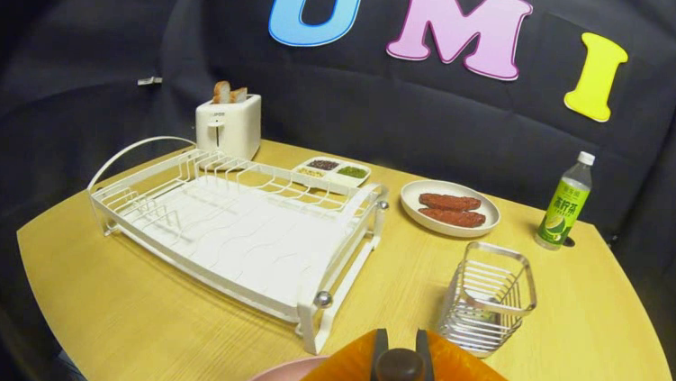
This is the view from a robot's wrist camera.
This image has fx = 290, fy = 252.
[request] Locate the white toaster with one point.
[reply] <229, 122>
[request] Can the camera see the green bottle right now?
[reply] yes
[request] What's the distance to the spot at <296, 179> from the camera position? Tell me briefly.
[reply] The spot at <296, 179> sits about 47.9 centimetres away.
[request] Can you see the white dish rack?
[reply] yes
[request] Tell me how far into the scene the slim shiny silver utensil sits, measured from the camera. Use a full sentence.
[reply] This image doesn't seem to have a slim shiny silver utensil in it.
